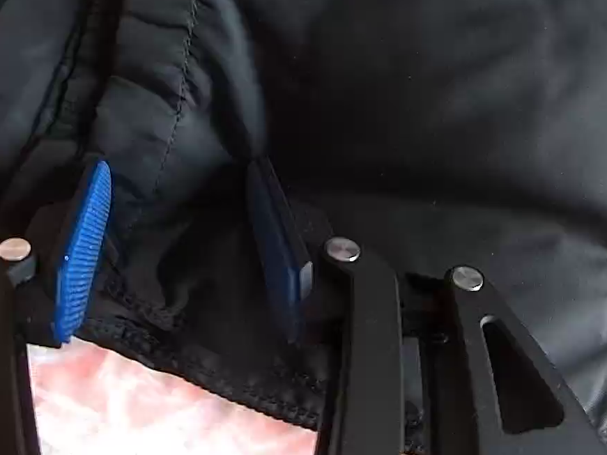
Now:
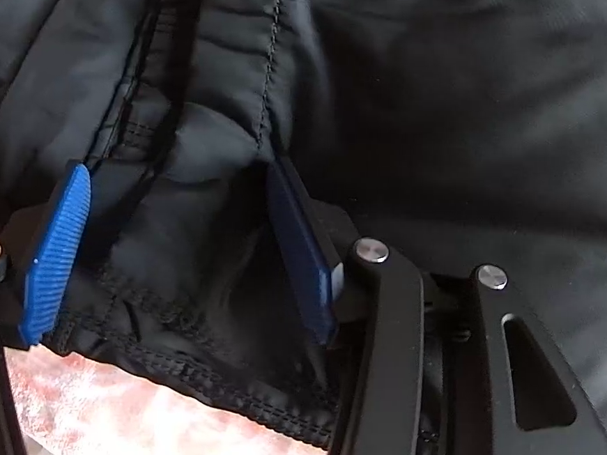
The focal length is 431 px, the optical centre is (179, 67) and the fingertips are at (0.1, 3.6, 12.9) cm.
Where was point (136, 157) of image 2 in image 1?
[68, 132]
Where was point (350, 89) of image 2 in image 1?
[269, 64]
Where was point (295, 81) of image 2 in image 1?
[215, 55]
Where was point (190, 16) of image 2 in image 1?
out of view
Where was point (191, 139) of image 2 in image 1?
[113, 112]
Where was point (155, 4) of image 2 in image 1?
out of view
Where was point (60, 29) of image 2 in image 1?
[10, 18]
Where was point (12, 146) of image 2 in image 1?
out of view
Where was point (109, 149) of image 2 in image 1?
[47, 127]
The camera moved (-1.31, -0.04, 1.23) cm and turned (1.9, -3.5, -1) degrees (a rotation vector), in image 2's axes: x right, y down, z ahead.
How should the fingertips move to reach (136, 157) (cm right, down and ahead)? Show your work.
Same point in image 1: (68, 132)
Lens distortion: too large to triangulate
Estimated depth ≈ 13.4 cm
Right of the camera = (x - centre x) * depth / focal length = (136 - 179) * 13.4 / 431 = -1.3 cm
Down from the camera = (y - centre y) * depth / focal length = (157 - 67) * 13.4 / 431 = 2.8 cm
From the fingertips = (right, down, depth) - fingertips = (-1.3, 2.8, 13.4) - (0.1, 3.6, 12.9) = (-1.4, -0.8, 0.5) cm
Between the fingers? maybe
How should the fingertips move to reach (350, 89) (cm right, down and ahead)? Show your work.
Same point in image 1: (269, 64)
Lens distortion: too large to triangulate
Estimated depth ≈ 11.1 cm
Right of the camera ≈ 4.7 cm
Down from the camera ≈ 0.6 cm
From the fingertips = (right, down, depth) - fingertips = (4.7, 0.6, 11.1) - (0.1, 3.6, 12.9) = (4.6, -3.0, -1.8) cm
Between the fingers? no
